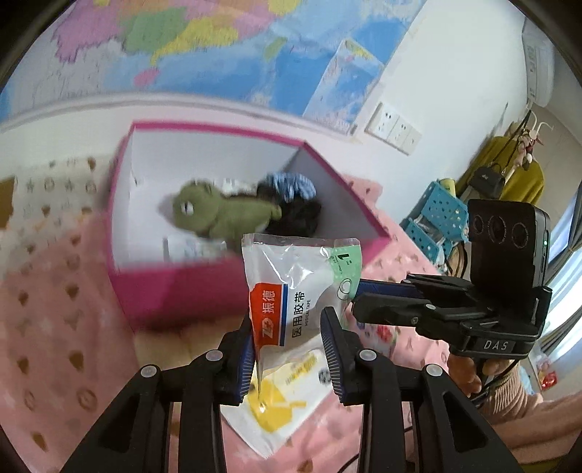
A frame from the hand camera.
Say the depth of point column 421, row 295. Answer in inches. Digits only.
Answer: 6.1
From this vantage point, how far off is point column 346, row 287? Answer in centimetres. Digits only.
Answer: 12.8
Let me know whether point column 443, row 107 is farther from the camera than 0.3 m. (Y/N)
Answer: Y
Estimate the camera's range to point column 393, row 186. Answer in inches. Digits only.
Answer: 27.1
